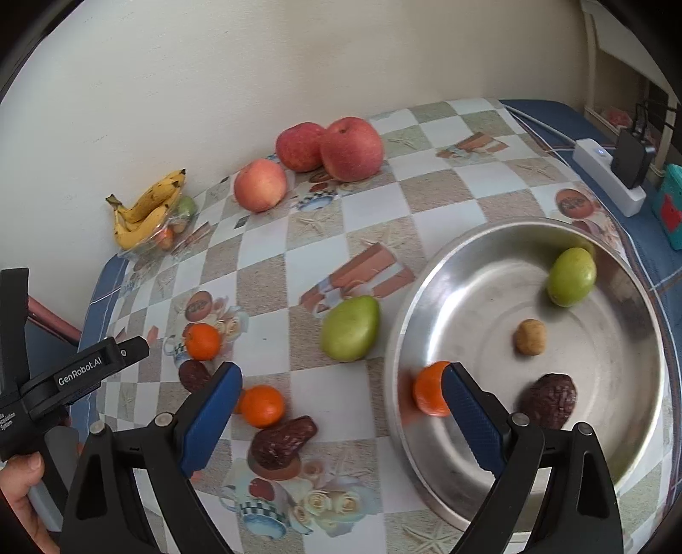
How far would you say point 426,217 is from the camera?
22.4cm

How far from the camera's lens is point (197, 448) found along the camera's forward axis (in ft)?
0.212

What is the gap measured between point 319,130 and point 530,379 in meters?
0.358

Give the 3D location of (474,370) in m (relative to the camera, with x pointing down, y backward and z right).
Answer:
(0.055, -0.162, 0.095)

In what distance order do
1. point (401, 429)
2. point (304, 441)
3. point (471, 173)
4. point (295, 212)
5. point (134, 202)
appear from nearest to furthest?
1. point (401, 429)
2. point (304, 441)
3. point (471, 173)
4. point (295, 212)
5. point (134, 202)

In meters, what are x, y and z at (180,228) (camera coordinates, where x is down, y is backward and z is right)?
(-0.114, -0.391, -0.282)

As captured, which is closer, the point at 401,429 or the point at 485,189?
the point at 401,429

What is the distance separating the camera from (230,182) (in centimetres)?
41.6

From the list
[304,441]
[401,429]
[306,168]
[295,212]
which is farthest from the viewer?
[306,168]

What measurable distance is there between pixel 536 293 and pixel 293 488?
0.806 ft

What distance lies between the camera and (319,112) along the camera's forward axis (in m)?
0.348

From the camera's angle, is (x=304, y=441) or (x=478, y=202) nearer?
(x=304, y=441)

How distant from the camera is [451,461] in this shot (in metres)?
0.136

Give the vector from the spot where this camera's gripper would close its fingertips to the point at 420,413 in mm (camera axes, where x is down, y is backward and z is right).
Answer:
(41, -22, 51)

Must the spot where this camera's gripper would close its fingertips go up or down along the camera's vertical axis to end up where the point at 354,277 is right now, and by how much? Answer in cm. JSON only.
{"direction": "up", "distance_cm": 5.0}

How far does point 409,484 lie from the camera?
0.459 ft

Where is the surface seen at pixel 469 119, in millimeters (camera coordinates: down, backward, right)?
(-247, -279, 186)

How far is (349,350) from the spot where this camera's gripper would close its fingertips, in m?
0.044

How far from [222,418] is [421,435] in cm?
11.9

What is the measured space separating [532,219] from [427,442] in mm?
183

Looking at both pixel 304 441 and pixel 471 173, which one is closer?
pixel 304 441

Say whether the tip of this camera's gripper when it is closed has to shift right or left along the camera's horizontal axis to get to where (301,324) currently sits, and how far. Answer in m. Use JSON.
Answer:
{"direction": "left", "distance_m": 0.034}

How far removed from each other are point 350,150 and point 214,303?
9.00 inches

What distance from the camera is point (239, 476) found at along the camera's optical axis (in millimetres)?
176

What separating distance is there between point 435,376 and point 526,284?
4.35 inches

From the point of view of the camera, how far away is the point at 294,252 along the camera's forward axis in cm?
26.1

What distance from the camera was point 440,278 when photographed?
0.575 ft
